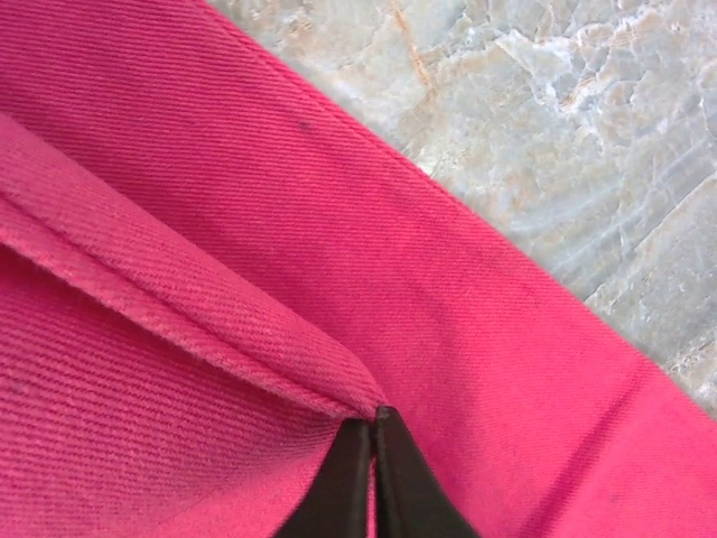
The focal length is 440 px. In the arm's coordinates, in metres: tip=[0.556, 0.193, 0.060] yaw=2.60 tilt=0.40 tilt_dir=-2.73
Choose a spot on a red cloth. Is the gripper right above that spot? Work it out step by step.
Red cloth: at (285, 224)
Going straight down, the gripper lands at: (361, 411)
Error right in the picture ≈ -0.015 m
Error up in the picture ≈ 0.044 m
Picture right, in the arm's axes = (cos(yaw), sin(yaw)) = (cos(2.60), sin(2.60)) = (-0.857, 0.516)
Picture up, in the arm's axes = (-sin(yaw), cos(yaw)) = (-0.516, -0.857)
Move = error right × picture right + error up × picture up = -0.015 × (-0.857, 0.516) + 0.044 × (-0.516, -0.857) = (-0.010, -0.045) m
Goal = tip + move = (0.556, 0.193) + (-0.010, -0.045) = (0.546, 0.148) m
Distance to move = √((-0.010)² + (-0.045)²) = 0.046 m
Lined up (within 0.02 m)? 0.046 ≥ 0.02, so no
